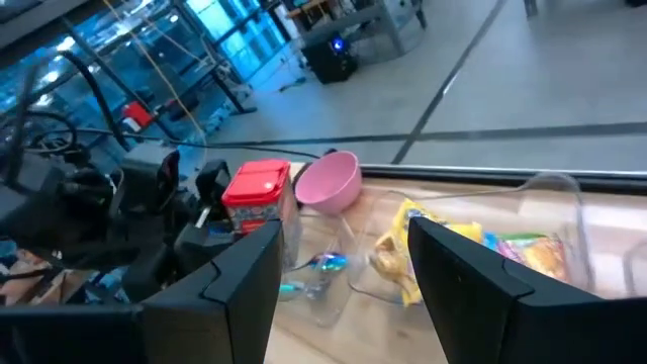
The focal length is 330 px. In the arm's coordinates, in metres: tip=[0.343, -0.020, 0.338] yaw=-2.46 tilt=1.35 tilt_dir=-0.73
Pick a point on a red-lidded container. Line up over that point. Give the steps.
Red-lidded container: at (259, 200)
Where the gripper would land: below the image
Error right in the image ≈ -0.097 m
Error up in the image ≈ 0.122 m
Image right, in the arm's axes = (cos(yaw), sin(yaw)) = (cos(-2.46), sin(-2.46)) = (-0.777, -0.630)
Image up, in the arm's axes = (-sin(yaw), cos(yaw)) = (0.630, -0.777)
Move = error right · image right + error up · image up = -0.097 · (-0.777, -0.630) + 0.122 · (0.630, -0.777) = (0.152, -0.034) m
New position = tip + move = (0.343, -0.020) + (0.152, -0.034) = (0.495, -0.054) m
Length of the move = √(0.152² + (-0.034)²) = 0.156 m
Already lined up (within 0.02 m)? 0.156 ≥ 0.02, so no
